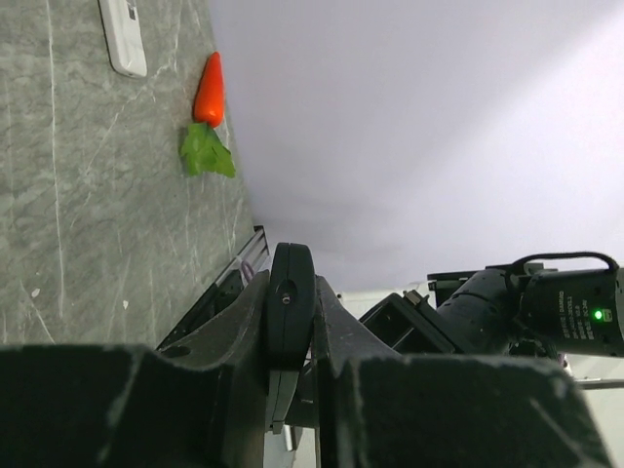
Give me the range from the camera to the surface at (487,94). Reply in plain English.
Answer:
The camera is 69.0 centimetres from the surface at (487,94).
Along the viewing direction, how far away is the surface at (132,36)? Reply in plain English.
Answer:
Roughly 41.9 centimetres.
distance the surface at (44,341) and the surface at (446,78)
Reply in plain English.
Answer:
I get 70.8 centimetres.
